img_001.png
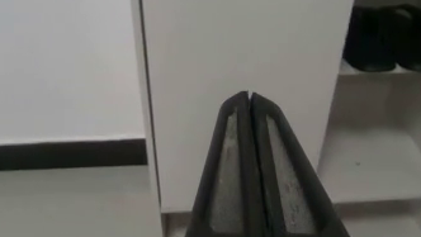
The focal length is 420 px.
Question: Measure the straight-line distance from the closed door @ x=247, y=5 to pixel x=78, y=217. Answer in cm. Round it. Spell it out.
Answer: Fifty centimetres.

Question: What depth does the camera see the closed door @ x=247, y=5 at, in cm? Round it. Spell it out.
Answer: Forty-two centimetres.

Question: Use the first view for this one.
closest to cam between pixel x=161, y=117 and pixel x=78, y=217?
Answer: Pixel x=161, y=117.

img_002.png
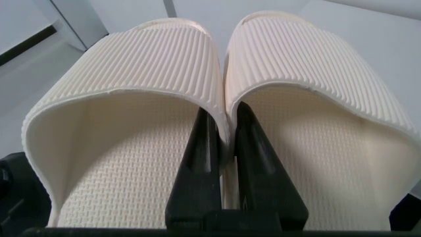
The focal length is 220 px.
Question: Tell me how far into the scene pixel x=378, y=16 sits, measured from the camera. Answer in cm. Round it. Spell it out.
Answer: Thirty-six centimetres.

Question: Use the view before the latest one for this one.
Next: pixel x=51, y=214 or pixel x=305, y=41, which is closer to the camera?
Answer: Pixel x=305, y=41.

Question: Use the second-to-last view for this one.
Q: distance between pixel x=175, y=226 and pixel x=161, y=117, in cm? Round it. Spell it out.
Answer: Twenty-nine centimetres.

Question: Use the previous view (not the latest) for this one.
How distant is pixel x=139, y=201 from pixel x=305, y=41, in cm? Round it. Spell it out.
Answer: Forty-five centimetres.

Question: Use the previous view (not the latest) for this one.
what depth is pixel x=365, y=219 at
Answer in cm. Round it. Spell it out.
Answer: Seventy-three centimetres.

